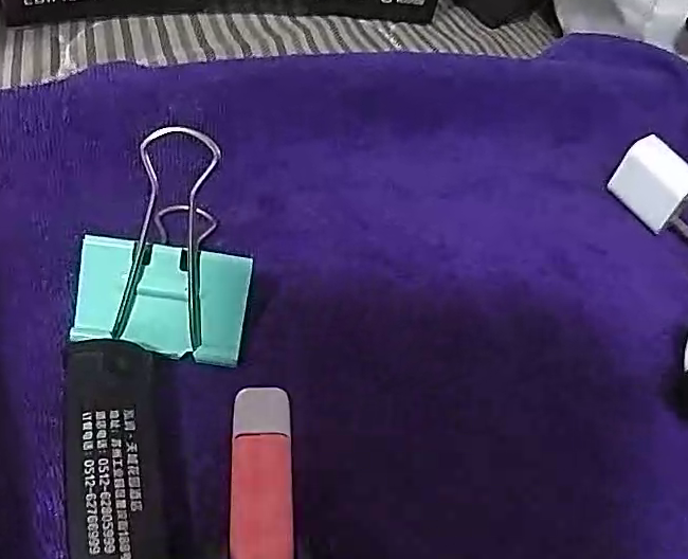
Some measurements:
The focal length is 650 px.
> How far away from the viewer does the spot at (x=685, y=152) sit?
0.269 m
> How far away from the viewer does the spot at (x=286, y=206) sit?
0.196 m
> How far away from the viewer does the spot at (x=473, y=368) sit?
0.173 m
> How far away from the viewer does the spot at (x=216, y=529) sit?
0.128 m
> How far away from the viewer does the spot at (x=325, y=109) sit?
0.203 m
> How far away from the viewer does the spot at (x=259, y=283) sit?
0.174 m
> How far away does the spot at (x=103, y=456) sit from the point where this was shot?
0.121 m
